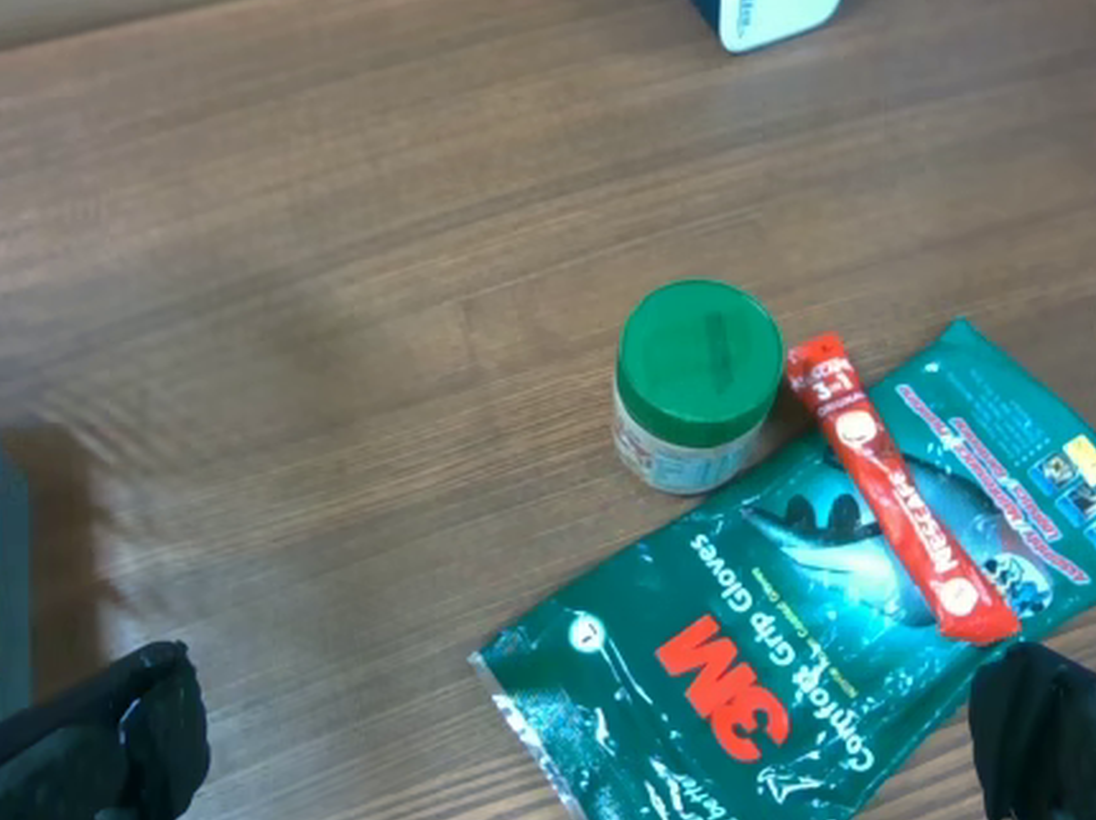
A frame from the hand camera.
### From the camera's view, does putting your hand on the left side of the green lid and pushing move the green lid toward the red strip?
Yes

### If the green lid tows the red strip behind it, which way is the pair heading in the image, left or right?
Left

### Seen through the front of a slide of this image, which side holds the green pouch, right or left?
Right

### In top-left-origin pixel coordinates, is the y of the green pouch minus the y of the green lid negative or positive?
Positive

### If a waterline drawn on the image rose steadily from its bottom edge, which of the green lid or the red strip would it reach last?
The green lid

